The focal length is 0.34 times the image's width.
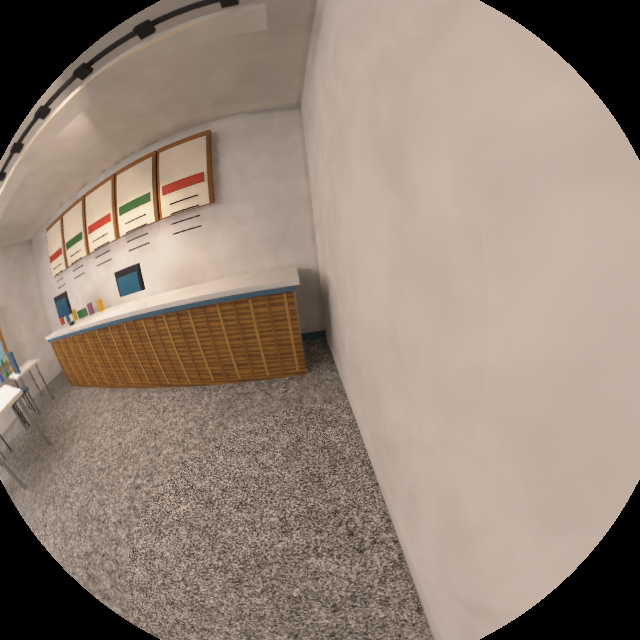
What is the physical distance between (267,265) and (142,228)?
1.92 meters

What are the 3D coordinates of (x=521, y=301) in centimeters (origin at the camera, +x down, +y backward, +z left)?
(-2.5, -20.4, -27.8)

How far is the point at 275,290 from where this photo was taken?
5.890 ft

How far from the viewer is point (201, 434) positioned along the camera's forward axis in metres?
1.45

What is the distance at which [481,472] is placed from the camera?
0.865 feet

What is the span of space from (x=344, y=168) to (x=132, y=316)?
233.6 centimetres

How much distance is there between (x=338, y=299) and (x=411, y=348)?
3.526 ft

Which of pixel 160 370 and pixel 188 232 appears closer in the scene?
pixel 160 370

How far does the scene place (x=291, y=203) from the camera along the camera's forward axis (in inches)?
89.18

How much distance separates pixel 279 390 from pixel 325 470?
97.3cm

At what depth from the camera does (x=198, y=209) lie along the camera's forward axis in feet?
6.92

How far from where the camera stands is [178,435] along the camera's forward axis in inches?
55.44

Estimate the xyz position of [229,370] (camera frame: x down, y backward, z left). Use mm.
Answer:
(524, -2060, 939)

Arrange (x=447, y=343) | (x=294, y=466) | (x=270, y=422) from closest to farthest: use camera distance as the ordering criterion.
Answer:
1. (x=447, y=343)
2. (x=294, y=466)
3. (x=270, y=422)

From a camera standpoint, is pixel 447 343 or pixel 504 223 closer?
pixel 504 223

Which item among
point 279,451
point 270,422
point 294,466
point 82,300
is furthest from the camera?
point 82,300

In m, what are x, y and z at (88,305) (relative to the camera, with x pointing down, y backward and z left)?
(-0.216, -1.857, 3.442)

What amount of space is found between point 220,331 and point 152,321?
2.612 ft

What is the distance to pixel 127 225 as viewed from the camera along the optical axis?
1853 millimetres

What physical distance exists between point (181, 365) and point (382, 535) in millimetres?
2311

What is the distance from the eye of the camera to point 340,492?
0.99m

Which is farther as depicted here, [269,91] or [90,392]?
[90,392]

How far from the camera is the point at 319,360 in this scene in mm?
2417
